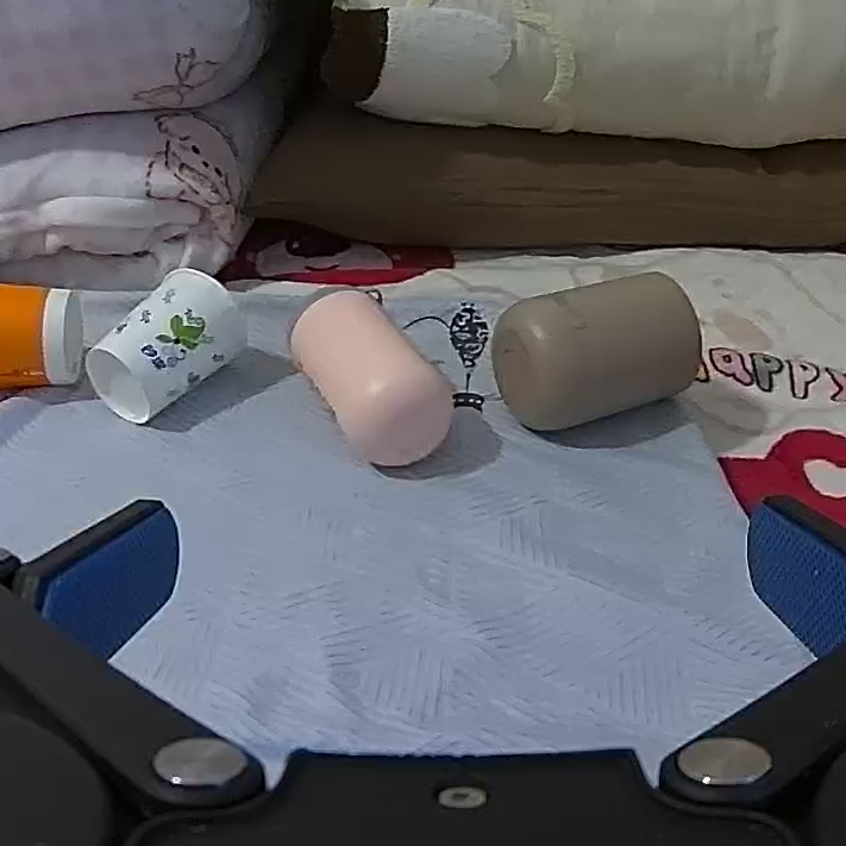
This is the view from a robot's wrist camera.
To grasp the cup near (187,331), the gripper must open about 0.06 metres.
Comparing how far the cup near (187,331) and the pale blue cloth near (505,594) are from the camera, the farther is the cup.
